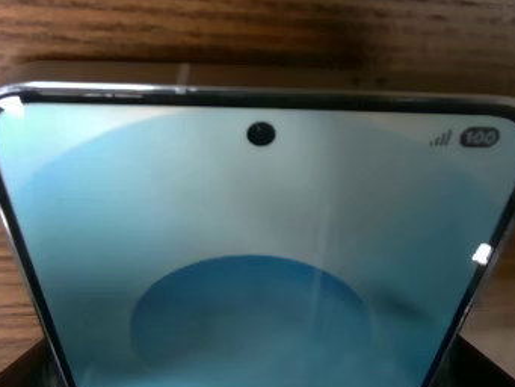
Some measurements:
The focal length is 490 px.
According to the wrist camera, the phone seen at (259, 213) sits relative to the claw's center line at 4.1cm up.
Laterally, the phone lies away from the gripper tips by 0.2cm to the right.
